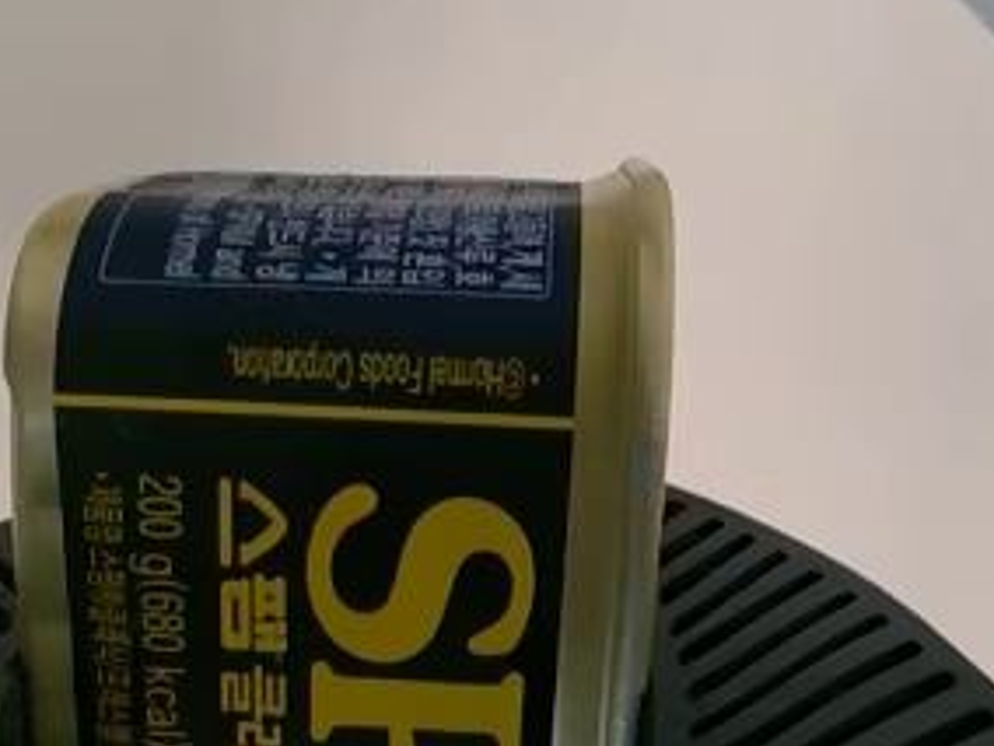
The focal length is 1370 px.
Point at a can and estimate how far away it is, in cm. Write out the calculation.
Pixel: (330, 411)
Edges: (33, 696), (638, 696)
Size in pixels = 638 − 33 = 605 px
Real size ≈ 4.6 cm
Depth = focal length × real size / size in pixels = 1370 × 4.6 / 605 = 10.4 cm
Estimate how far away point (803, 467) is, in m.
0.48
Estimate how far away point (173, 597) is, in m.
0.10
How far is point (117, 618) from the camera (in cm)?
10.3
